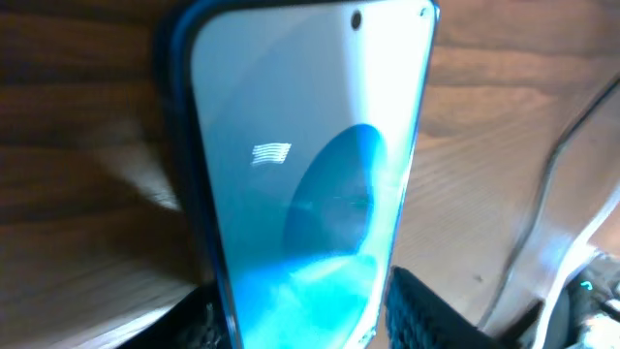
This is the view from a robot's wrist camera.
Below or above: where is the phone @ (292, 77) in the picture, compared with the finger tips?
Above.

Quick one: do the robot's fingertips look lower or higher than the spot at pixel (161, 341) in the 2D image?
Higher.

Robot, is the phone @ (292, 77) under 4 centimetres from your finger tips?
No.

